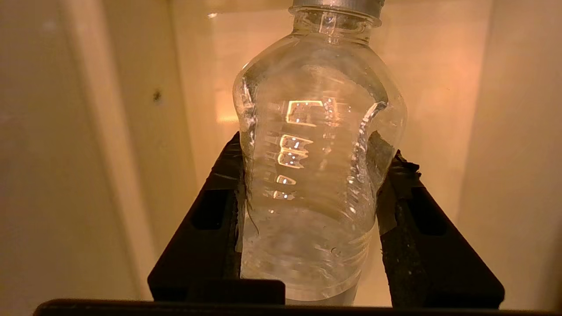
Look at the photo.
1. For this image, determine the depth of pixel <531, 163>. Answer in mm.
130 mm
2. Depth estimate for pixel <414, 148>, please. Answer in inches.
7.5 in
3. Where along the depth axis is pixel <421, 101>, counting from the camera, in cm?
17.7 cm
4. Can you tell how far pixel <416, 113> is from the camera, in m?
0.180 m
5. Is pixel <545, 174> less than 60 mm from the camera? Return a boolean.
false
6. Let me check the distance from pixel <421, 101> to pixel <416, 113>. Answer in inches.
0.3 in
